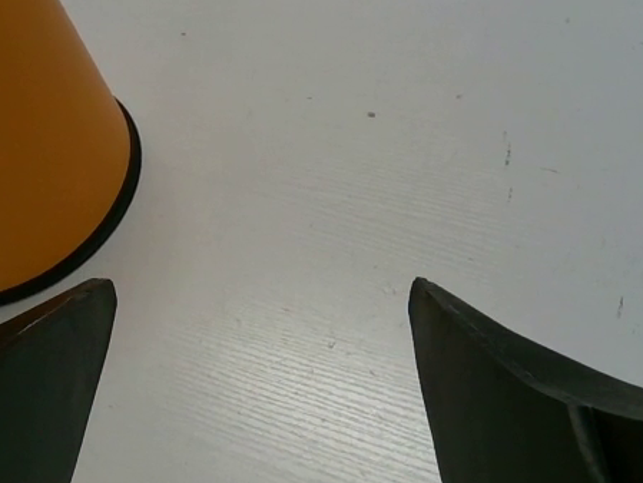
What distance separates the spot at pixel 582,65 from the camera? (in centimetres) ~47.1 cm
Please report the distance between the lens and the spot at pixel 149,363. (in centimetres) ~37.3 cm
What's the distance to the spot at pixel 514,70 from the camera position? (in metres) ~0.473 m
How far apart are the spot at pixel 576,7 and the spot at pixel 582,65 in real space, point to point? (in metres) ~0.069 m
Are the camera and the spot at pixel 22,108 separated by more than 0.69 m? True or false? False
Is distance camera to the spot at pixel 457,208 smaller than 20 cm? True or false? False
